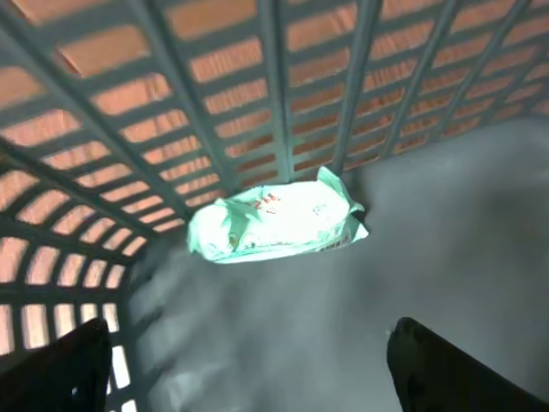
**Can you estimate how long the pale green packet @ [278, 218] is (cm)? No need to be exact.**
approximately 11 cm

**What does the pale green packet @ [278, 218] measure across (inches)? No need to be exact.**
approximately 2 in

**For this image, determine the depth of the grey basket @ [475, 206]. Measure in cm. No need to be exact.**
approximately 26 cm

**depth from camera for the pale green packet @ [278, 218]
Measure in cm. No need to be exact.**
approximately 24 cm

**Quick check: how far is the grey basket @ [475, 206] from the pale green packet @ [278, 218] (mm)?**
approximately 146 mm

